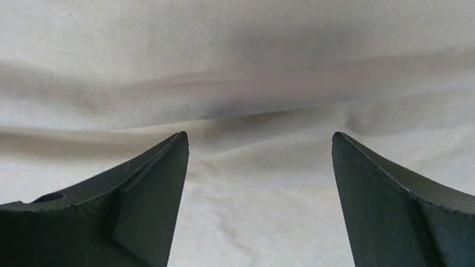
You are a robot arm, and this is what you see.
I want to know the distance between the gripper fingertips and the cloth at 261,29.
51 mm
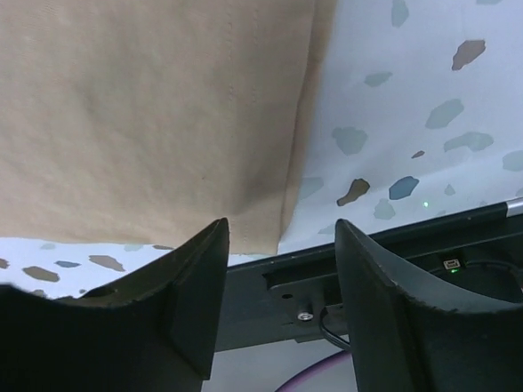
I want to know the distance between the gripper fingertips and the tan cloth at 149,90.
74 mm
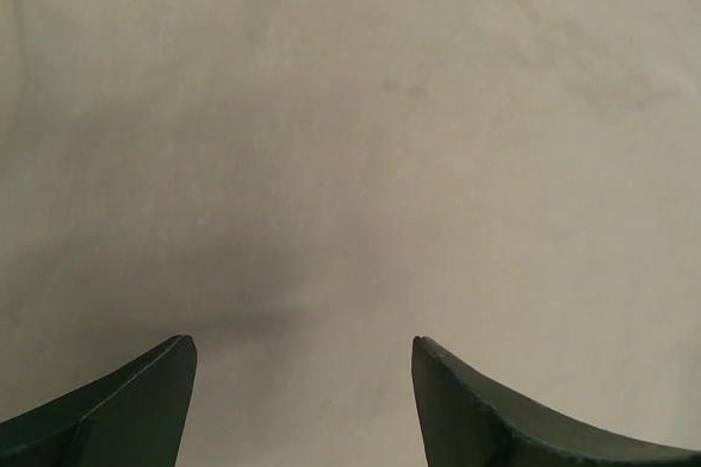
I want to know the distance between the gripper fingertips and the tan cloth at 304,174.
68 mm
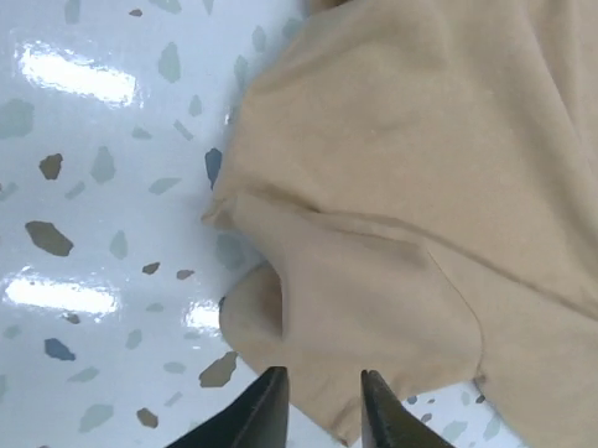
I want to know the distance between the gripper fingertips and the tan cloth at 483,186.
197 mm
